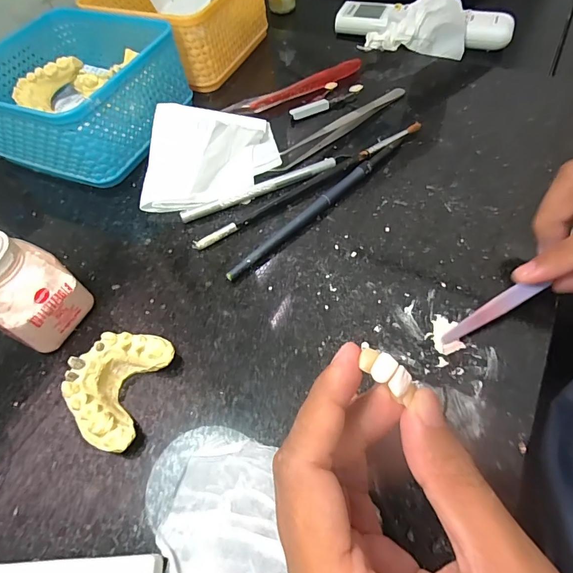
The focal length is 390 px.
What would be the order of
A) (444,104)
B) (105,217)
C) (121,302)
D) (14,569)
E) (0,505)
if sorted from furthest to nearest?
(444,104) → (105,217) → (121,302) → (0,505) → (14,569)

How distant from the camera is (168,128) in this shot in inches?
11.47

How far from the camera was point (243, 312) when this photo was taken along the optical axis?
227 mm

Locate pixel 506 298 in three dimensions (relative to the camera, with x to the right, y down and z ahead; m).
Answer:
(0.117, 0.006, 0.207)

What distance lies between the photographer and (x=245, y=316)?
22.6 centimetres

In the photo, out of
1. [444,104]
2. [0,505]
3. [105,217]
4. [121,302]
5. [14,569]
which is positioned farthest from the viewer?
[444,104]

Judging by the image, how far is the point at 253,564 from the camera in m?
0.16

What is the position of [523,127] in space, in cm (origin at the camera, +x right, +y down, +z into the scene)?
(17.9, -12.1, 28.7)

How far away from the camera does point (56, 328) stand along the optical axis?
216 mm

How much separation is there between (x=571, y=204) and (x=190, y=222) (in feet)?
0.73

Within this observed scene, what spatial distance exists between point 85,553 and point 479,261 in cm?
24.4

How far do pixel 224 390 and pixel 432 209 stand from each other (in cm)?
17.3

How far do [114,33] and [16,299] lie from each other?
0.815 feet

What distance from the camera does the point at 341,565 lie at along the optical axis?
10.5 centimetres

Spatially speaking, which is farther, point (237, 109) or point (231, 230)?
point (237, 109)

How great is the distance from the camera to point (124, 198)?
0.28 meters

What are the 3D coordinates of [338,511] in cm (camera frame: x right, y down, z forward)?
(1.5, 6.2, 11.3)

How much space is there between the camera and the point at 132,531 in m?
0.17

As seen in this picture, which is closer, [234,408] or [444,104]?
[234,408]

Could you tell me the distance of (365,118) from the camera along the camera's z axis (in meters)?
0.30

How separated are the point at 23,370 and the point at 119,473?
8.4 cm

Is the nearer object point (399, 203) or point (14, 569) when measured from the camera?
point (14, 569)

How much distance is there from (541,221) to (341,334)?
0.12m
